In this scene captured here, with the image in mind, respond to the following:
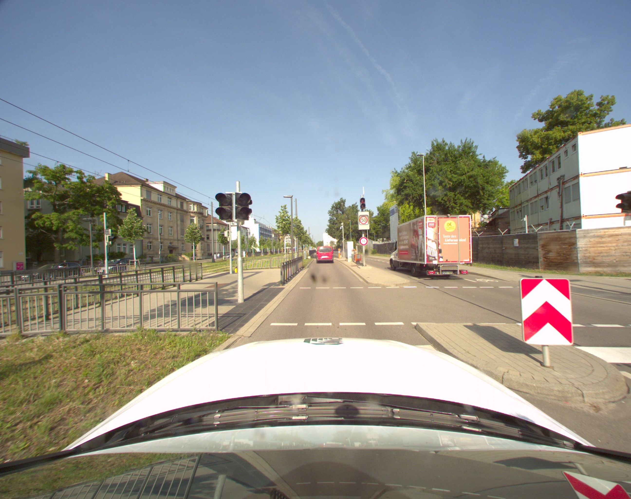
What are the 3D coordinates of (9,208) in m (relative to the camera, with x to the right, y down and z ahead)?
(-35.71, -4.47, 27.17)

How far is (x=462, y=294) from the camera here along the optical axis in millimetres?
7663

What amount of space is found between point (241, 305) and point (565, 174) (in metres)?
24.8

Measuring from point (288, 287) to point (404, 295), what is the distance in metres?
4.33

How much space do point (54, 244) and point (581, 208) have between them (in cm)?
5665

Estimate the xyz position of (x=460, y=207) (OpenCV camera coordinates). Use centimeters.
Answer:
(1766, -502, 2955)

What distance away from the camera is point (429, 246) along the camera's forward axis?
10.8 m

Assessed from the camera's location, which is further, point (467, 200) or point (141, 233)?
point (467, 200)

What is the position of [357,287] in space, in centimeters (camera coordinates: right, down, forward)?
(143, 151, 913)

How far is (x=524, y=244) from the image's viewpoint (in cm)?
1361

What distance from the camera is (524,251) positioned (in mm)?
13634

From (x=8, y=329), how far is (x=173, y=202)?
6517 centimetres

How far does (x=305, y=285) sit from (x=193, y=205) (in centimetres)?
6872

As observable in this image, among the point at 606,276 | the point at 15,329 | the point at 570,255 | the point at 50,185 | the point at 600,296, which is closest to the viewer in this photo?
the point at 15,329

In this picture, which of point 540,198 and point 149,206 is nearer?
point 540,198

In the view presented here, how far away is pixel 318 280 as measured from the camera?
1147 cm

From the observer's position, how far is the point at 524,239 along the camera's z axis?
44.5ft

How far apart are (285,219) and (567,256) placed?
18.6 m

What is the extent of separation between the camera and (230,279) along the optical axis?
40.2 feet

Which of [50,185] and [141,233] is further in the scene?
[50,185]

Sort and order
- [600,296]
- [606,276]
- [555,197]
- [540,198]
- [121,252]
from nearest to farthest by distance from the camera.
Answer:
[600,296], [606,276], [555,197], [540,198], [121,252]

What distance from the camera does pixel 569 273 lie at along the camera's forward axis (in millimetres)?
10968

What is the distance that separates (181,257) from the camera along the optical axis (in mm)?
56881
